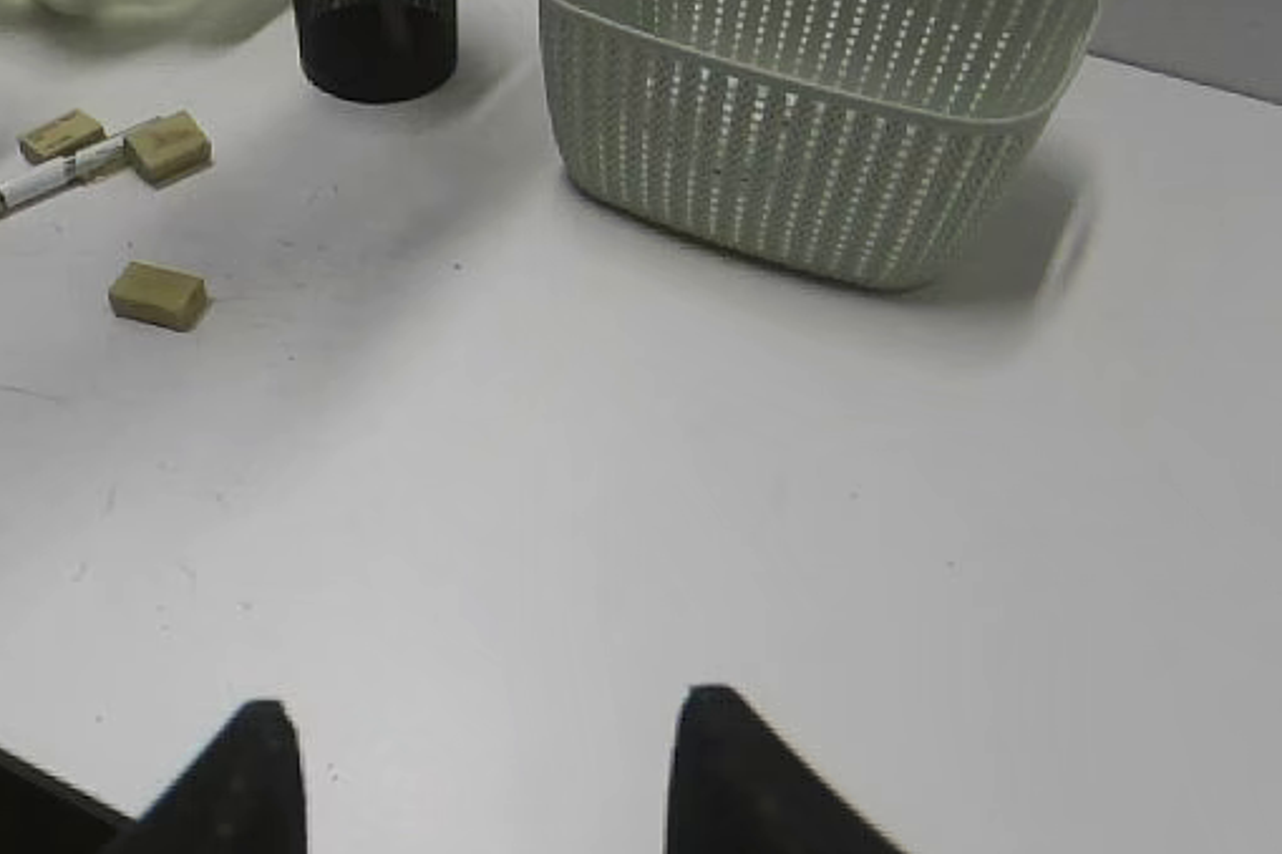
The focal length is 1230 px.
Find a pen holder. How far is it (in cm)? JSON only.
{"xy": [376, 28], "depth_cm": 57.2}
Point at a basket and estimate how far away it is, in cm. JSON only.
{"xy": [814, 91], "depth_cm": 44.4}
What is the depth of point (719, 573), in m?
0.42
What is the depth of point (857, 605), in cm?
41.5
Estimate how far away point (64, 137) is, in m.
0.56
